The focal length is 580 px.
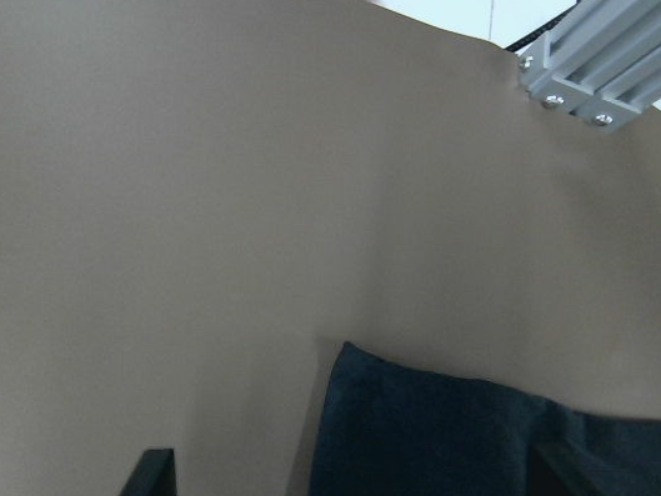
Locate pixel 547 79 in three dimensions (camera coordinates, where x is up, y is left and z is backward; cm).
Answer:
(8.9, -11.5, -31.2)

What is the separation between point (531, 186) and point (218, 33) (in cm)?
18.0

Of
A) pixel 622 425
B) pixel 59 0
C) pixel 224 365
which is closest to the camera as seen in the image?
pixel 224 365

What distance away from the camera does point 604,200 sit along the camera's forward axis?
0.33 meters

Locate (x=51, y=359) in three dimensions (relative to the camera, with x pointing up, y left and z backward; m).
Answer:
(-0.041, 0.102, -0.208)

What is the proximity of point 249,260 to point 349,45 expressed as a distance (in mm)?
131

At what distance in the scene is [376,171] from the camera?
286 millimetres

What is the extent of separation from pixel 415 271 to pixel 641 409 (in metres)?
0.13

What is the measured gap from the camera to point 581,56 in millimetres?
295

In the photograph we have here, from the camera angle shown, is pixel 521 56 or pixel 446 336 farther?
pixel 521 56

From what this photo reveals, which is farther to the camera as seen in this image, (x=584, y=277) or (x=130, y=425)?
(x=584, y=277)

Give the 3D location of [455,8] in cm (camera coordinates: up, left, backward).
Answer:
(17.7, -9.2, -43.3)

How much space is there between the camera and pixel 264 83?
11.03 inches

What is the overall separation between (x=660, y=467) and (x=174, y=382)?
0.23 meters

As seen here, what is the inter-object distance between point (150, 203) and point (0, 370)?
3.37 inches

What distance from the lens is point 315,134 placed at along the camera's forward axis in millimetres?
281

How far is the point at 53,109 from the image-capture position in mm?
241

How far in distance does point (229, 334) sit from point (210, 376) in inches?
0.73

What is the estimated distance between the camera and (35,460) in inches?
7.63

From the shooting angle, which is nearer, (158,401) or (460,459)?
(158,401)

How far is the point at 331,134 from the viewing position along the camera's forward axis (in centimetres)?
28.4

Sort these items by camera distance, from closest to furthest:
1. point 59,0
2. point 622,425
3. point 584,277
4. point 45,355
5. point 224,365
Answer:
point 45,355 → point 224,365 → point 59,0 → point 622,425 → point 584,277

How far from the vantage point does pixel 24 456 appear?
7.61 inches
